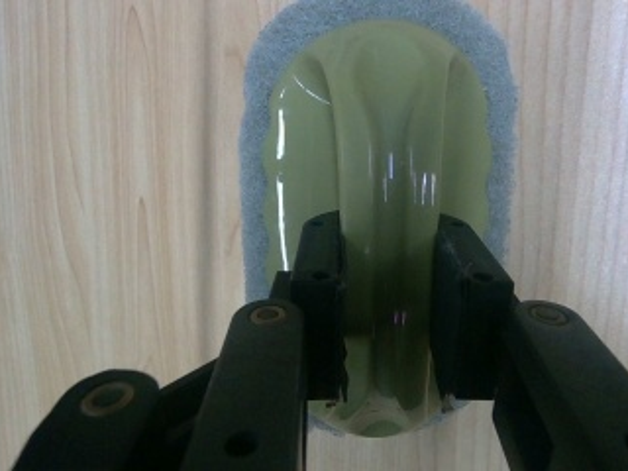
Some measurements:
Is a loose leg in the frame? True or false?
false
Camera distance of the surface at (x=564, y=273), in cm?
Roughly 15.2 cm.
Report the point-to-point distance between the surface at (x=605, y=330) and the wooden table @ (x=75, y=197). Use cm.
Straight line: 27.8 cm.
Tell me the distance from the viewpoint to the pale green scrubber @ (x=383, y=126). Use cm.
The depth is 9.3 cm.
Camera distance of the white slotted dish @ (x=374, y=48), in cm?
I'd need a view that shows the white slotted dish, and this one doesn't.
